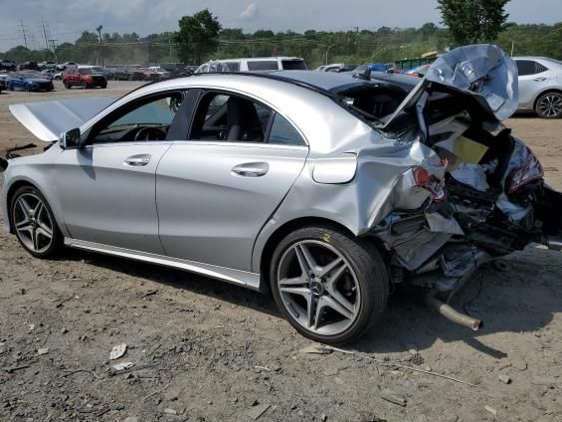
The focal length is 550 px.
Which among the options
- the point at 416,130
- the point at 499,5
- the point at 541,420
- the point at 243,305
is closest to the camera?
the point at 541,420

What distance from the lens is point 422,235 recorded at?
3260mm

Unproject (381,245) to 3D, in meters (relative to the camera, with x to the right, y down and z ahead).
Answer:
(0.59, 0.20, 3.24)

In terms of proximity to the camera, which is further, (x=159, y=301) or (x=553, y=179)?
(x=553, y=179)

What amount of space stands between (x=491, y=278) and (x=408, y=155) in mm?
1709

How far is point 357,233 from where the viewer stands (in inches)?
119

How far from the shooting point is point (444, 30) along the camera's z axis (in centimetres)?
3816

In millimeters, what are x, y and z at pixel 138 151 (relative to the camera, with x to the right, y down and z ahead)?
(-1054, -439, 4032)

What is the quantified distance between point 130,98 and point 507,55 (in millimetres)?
2697

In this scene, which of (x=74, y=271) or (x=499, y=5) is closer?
(x=74, y=271)

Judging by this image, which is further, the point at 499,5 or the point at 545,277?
the point at 499,5

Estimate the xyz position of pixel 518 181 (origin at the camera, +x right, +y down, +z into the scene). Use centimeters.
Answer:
(168, -21, 390)

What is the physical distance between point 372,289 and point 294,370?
649 millimetres

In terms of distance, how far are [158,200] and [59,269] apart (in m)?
1.45

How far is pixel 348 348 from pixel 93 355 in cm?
157

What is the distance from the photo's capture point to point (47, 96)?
106ft

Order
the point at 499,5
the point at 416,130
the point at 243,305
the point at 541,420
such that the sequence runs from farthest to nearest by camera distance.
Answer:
the point at 499,5 > the point at 243,305 > the point at 416,130 > the point at 541,420

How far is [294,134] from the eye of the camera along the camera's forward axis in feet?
11.1

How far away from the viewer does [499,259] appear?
15.1ft

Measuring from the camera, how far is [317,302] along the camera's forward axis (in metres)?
3.37

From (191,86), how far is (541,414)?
2.97 meters

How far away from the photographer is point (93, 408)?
283 cm

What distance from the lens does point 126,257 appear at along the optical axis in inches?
168
